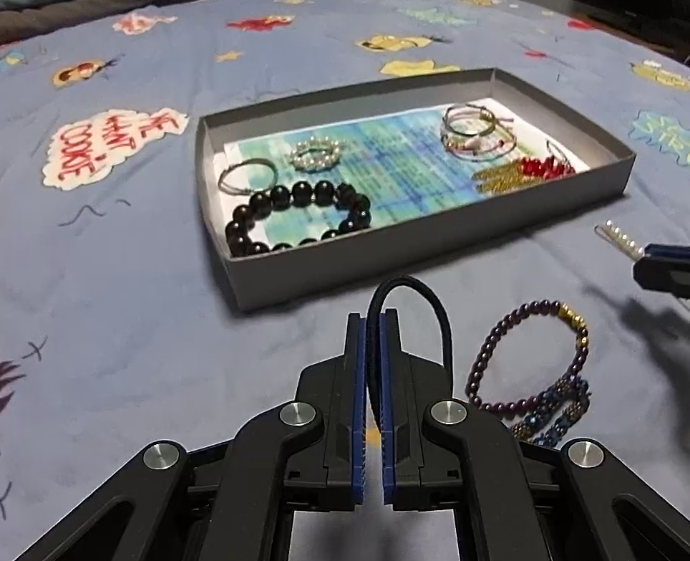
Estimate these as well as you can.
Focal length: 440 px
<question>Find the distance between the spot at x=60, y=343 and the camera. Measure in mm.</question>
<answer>205 millimeters</answer>
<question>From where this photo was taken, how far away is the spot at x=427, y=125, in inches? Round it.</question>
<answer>15 inches</answer>
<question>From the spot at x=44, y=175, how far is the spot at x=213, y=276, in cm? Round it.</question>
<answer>22 centimeters</answer>
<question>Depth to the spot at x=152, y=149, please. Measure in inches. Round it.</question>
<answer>14 inches</answer>
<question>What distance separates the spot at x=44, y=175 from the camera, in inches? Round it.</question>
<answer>12 inches</answer>
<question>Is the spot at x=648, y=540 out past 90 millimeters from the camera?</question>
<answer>nope</answer>
